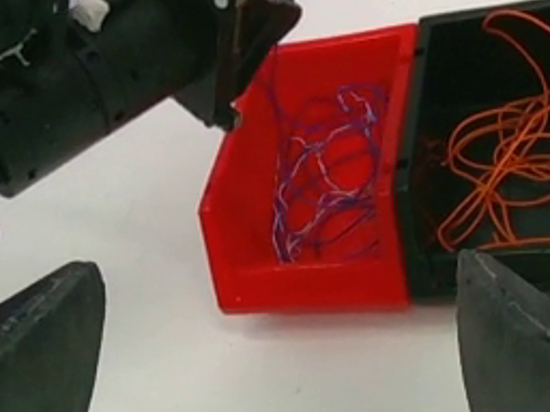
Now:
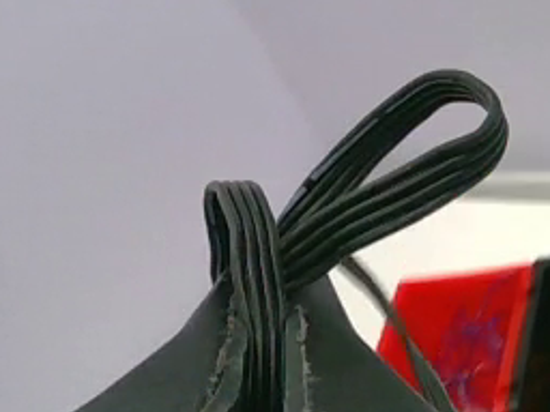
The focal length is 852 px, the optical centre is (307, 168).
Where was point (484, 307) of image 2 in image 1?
[359, 78]
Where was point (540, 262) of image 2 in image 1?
[427, 20]
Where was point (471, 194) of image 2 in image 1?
out of view
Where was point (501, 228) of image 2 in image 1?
out of view
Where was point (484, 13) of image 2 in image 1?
out of view
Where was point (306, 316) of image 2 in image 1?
on the gripper
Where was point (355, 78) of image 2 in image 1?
out of view
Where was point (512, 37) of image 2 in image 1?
out of view
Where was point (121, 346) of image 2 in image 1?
out of view
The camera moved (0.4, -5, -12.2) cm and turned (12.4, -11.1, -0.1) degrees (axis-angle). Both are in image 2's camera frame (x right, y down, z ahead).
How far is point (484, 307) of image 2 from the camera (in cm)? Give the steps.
Same point in image 1: (359, 78)
Lens distortion: small
With the camera's turn undone = (359, 78) rotated by (-12.4, 11.1, 0.1) degrees = (530, 264)
Shift in x = 530 - 484 = 46 px
Pixels from centre = 530 - 307 = 223 px
Depth = (focal length * move right - pixels from centre * move ahead) / shift = (852 * 0.4 - 223 * (-12.2)) / 46 = (340.8 - (-2720.6)) / 46 = 3061.4 / 46 = 66.6 cm
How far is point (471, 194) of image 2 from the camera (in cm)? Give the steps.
Same point in image 1: out of view, so can't triangulate
Estimated depth ≈ 90.6 cm
